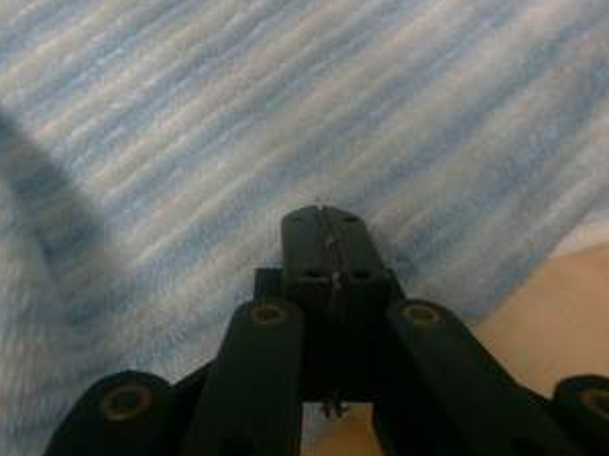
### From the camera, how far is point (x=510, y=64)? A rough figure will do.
13 centimeters.

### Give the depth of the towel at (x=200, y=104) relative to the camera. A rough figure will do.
12 centimeters.

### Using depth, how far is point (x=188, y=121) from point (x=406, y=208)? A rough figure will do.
6 centimeters.

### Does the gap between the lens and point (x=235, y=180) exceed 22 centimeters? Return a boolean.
False

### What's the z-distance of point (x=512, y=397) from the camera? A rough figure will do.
6 centimeters.

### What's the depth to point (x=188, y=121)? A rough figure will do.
12 centimeters.

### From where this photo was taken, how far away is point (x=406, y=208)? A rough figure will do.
12 centimeters.

